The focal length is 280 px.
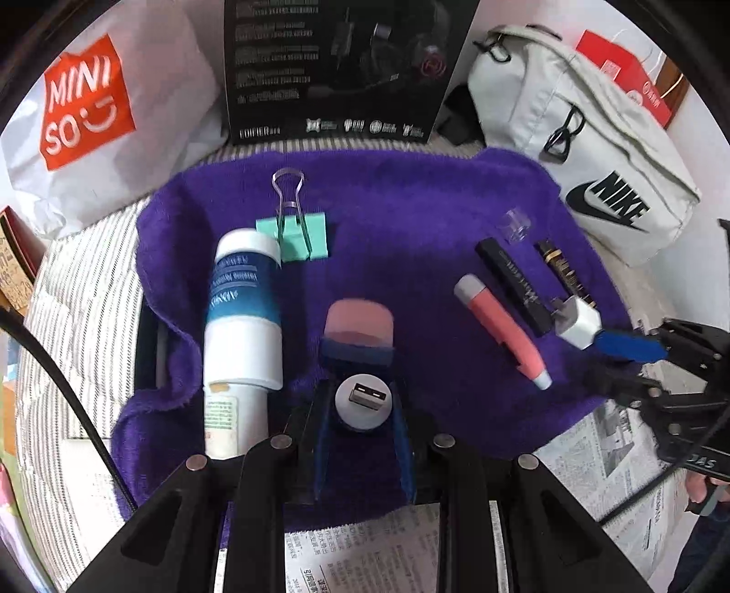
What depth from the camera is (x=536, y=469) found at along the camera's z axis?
5.9 centimetres

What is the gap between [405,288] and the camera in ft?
0.547

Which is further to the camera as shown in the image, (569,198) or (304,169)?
(569,198)

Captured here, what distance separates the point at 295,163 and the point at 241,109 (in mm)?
105

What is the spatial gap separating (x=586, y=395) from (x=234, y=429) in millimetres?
217

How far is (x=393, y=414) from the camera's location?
0.102m

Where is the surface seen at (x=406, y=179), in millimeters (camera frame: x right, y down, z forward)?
(35, -106, 196)

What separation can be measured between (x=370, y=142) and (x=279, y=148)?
0.092 meters

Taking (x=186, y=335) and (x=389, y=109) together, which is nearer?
(x=186, y=335)

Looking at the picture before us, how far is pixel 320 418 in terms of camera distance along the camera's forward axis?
91mm

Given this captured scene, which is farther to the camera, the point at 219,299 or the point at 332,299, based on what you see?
the point at 332,299

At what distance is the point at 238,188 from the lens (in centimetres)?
16.2

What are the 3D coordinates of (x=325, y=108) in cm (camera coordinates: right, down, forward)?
(-3.3, -19.5, 20.6)

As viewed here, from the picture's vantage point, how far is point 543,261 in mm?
202

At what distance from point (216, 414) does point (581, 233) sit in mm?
301

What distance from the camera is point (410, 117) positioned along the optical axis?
230mm

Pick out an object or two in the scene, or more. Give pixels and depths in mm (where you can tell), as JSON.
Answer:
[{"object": "white Miniso plastic bag", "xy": [114, 114]}, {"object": "purple towel", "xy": [411, 219], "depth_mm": 194}, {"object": "pink-capped USB gadget", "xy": [361, 361], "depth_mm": 123}]

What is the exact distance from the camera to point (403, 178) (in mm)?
195
